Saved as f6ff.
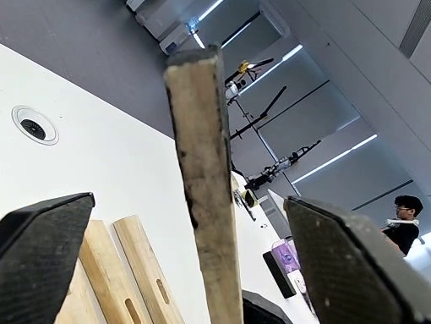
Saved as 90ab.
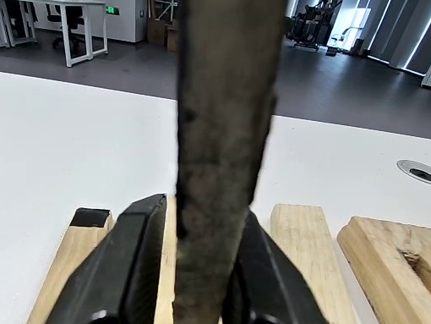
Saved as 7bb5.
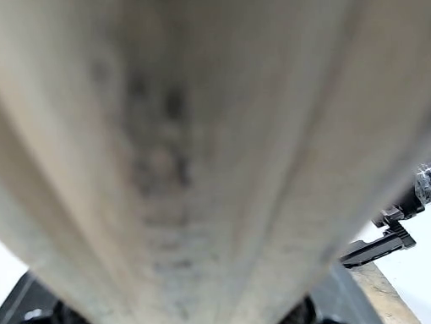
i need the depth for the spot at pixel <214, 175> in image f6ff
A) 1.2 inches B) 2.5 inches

B

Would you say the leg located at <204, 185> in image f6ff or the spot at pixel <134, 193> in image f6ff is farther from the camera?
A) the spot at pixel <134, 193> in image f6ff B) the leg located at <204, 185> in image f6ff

A

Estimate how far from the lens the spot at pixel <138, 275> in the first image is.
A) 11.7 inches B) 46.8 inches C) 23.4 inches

A

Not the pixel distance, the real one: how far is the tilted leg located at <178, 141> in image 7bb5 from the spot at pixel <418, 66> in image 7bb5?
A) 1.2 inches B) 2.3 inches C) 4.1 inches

A

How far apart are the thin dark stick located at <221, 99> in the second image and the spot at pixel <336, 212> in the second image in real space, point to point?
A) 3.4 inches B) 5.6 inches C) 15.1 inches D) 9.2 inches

D

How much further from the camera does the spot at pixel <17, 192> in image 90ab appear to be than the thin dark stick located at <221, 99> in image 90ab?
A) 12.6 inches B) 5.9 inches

B

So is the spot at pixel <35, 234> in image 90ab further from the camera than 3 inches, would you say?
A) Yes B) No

A

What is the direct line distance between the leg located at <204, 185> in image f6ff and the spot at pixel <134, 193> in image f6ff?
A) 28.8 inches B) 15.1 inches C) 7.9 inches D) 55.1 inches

B

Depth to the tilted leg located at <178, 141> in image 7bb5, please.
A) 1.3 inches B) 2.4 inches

A

